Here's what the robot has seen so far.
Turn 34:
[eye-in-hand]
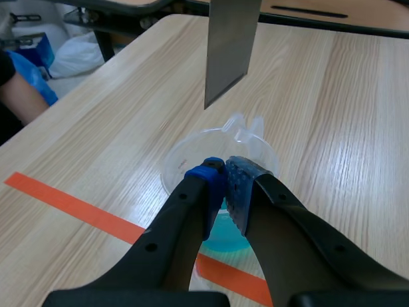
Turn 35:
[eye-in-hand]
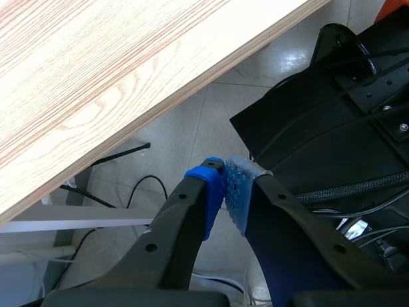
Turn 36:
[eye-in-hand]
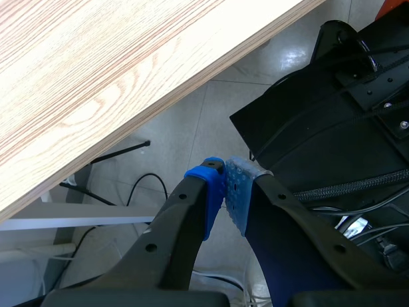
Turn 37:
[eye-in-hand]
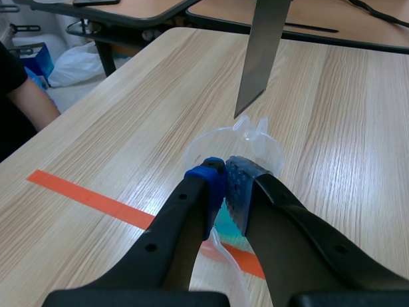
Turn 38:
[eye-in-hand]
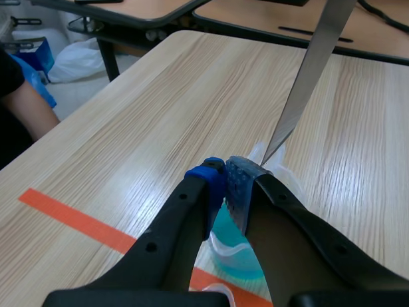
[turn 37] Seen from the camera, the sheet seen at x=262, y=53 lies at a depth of 6 inches.
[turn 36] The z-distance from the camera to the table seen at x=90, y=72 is 8 inches.
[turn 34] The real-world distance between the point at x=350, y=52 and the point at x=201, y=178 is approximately 20 inches.
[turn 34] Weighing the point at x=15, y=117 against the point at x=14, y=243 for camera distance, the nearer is the point at x=14, y=243.
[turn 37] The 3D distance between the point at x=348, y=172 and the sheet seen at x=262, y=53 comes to 10 inches.
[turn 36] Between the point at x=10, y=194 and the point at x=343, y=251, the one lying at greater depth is the point at x=10, y=194.
